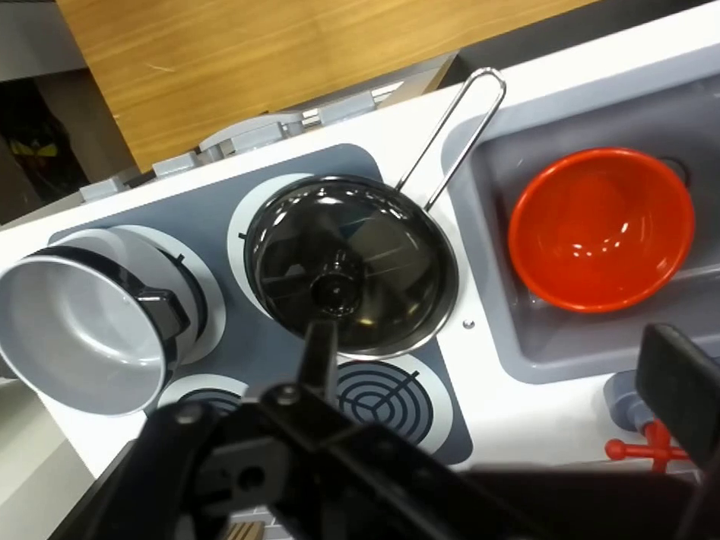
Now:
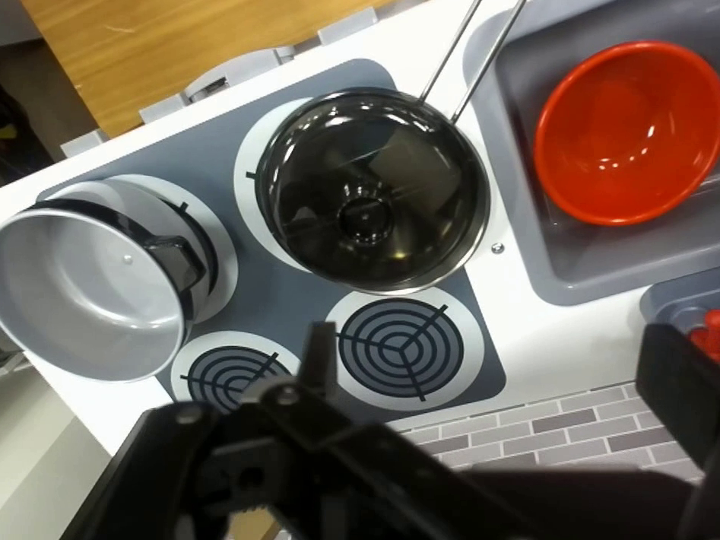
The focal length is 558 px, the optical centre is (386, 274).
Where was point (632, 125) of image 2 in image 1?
[607, 219]
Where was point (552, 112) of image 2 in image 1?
[527, 203]
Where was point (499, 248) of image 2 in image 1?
[470, 323]
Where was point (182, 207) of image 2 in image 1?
[178, 258]
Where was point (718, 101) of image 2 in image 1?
[684, 207]
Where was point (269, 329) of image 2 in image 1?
[251, 376]
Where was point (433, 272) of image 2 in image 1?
[404, 342]
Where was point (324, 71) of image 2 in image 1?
[316, 151]
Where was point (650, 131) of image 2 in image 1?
[623, 226]
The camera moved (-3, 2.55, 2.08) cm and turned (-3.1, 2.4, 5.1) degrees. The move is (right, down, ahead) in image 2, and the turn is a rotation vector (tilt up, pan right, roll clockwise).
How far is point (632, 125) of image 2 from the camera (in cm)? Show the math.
In image 1: (607, 219)
Lens distortion: small
Without the rotation = (607, 219) rotated by (3.1, -2.4, -5.1) degrees = (575, 171)
Disparity in x = 575 - 632 = -57 px
Pixels from centre = 575 - 386 = 189 px
Depth = (focal length * move right - pixels from centre * move ahead) / disparity = (558 * (-3) - 189 * 2.08) / (-57) = (-1674 - 393.12) / (-57) = -2067.12 / (-57) = 36.3 cm
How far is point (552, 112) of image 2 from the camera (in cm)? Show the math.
In image 1: (527, 203)
Lens distortion: small
Without the rotation = (527, 203) rotated by (3.1, -2.4, -5.1) degrees = (495, 162)
Disparity in x = 495 - 552 = -57 px
Pixels from centre = 495 - 386 = 109 px
Depth = (focal length * move right - pixels from centre * move ahead) / disparity = (558 * (-3) - 109 * 2.08) / (-57) = (-1674 - 226.72) / (-57) = -1900.72 / (-57) = 33.3 cm
